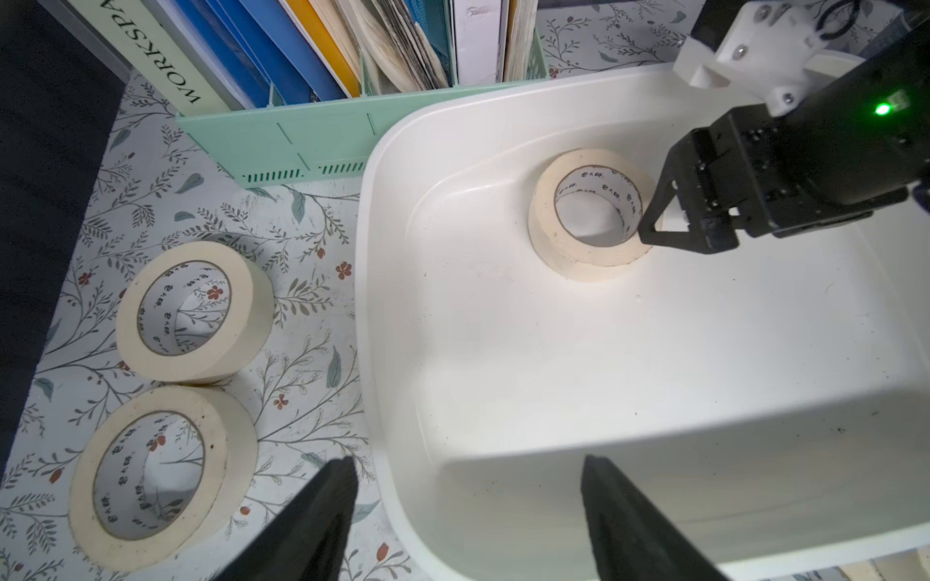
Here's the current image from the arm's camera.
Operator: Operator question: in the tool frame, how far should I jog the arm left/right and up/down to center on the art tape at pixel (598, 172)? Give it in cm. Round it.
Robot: 13 centimetres to the right; 4 centimetres up
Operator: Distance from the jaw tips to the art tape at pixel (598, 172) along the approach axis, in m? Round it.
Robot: around 0.27 metres
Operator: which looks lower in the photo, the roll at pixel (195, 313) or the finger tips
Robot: the finger tips
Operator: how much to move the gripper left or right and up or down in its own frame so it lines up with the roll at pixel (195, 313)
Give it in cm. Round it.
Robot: 26 centimetres to the left; 7 centimetres down
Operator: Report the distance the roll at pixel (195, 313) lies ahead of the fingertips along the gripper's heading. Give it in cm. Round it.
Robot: around 21 centimetres
